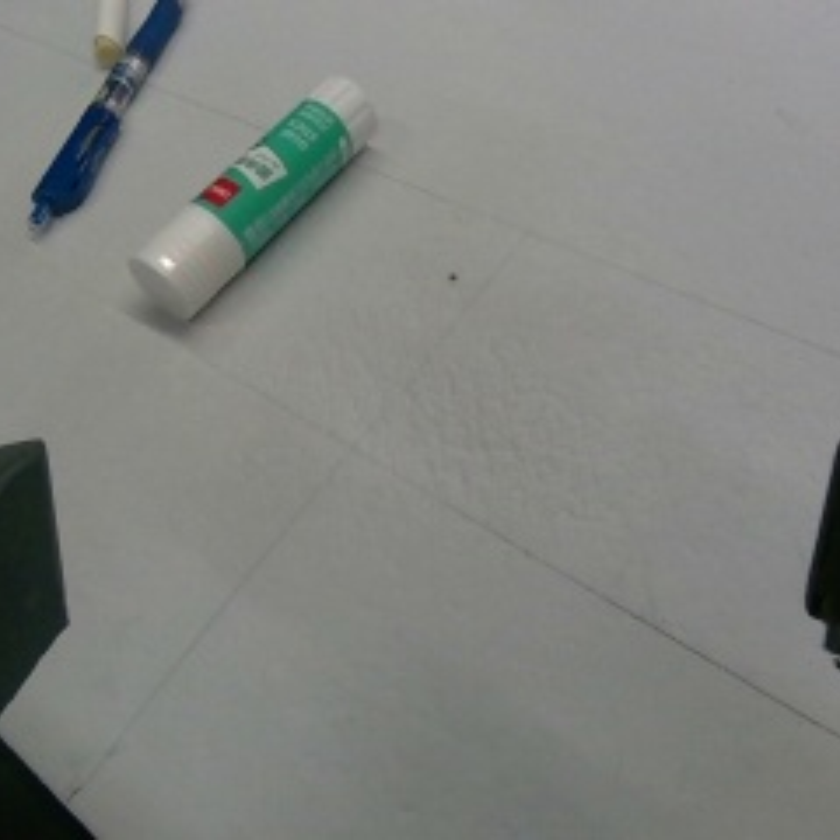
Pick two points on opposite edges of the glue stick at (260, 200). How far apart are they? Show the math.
Actual span ≈ 2.4 cm
Edges: (228, 168), (285, 225)
Span in pixels = √((285 - 228)² + (225 - 168)²) = 81 px
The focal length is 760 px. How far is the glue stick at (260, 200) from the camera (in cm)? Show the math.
Depth = focal length × actual span / span in pixels = 760 × 2.4 / 81 = 22.5 cm
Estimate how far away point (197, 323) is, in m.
0.240
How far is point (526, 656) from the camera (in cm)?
17.3
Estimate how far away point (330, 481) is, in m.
0.204
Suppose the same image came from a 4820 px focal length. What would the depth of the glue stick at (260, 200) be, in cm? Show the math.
Depth = focal length × actual span / span in pixels = 4820 × 2.4 / 81 = 142.8 cm
